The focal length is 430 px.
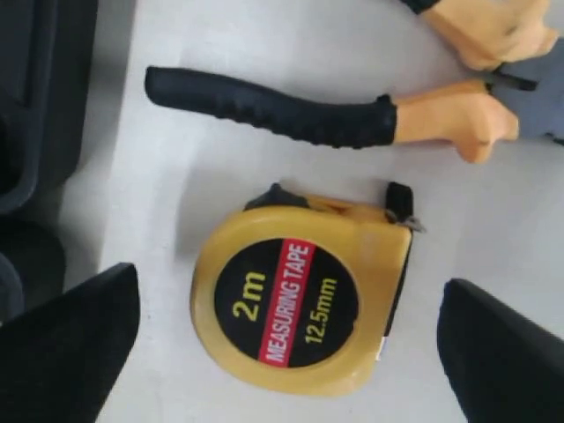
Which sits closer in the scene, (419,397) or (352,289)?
(352,289)

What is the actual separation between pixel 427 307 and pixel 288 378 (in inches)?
1.91

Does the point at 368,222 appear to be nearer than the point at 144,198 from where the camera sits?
Yes

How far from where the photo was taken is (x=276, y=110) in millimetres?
114

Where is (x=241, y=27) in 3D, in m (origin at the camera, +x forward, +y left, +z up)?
(0.122, 0.011, 0.047)

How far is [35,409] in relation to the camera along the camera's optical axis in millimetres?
74

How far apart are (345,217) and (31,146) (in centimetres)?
8.3

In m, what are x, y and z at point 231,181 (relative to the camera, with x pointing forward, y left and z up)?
(0.133, 0.015, 0.004)

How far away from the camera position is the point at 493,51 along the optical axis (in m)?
0.103

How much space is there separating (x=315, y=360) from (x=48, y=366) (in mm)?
70

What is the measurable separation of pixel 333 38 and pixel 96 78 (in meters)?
0.070

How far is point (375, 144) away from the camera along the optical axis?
0.375 ft

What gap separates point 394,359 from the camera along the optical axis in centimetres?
14.3

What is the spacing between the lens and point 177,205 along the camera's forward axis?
137 millimetres

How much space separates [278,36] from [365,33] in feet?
0.079

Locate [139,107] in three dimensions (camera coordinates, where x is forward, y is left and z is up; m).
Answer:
(0.131, 0.042, 0.026)

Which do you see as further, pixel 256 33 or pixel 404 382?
pixel 404 382

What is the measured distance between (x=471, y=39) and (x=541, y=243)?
65 mm

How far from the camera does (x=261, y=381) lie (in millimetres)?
127

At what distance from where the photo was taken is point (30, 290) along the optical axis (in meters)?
0.123

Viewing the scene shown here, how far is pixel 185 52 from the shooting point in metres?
0.126
